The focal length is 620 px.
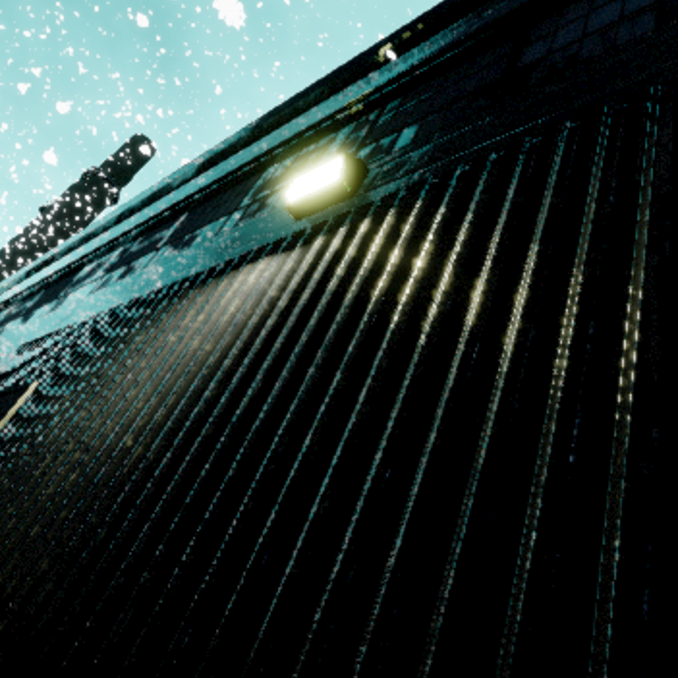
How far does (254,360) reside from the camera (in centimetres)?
279

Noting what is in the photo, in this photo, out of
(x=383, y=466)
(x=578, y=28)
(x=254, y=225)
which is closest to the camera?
(x=383, y=466)

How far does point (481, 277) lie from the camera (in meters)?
2.21

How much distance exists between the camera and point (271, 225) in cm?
406

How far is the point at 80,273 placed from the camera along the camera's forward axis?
27.2ft

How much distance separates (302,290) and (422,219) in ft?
2.17

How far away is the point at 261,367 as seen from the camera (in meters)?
2.69

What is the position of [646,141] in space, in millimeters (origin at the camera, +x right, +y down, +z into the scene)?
(1029, -678, 2216)

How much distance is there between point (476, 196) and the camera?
266 centimetres

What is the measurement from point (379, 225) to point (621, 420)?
5.75 ft

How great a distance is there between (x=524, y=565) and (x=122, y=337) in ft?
11.6

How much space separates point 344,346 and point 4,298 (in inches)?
396

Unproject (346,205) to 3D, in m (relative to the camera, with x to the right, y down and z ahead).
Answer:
(0.03, -0.76, 3.48)

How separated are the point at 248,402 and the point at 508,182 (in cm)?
139

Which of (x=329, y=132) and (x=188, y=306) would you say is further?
(x=329, y=132)

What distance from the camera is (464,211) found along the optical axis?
2620 millimetres

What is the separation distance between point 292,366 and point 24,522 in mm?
1691

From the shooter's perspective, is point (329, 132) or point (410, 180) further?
point (329, 132)

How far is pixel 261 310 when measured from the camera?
314 cm

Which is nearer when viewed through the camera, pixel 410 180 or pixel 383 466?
pixel 383 466

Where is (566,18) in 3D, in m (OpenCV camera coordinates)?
(1.40, -2.01, 3.94)

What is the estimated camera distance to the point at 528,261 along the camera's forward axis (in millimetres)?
2120

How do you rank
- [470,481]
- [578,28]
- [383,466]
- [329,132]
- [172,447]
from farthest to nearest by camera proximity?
1. [329,132]
2. [578,28]
3. [172,447]
4. [383,466]
5. [470,481]
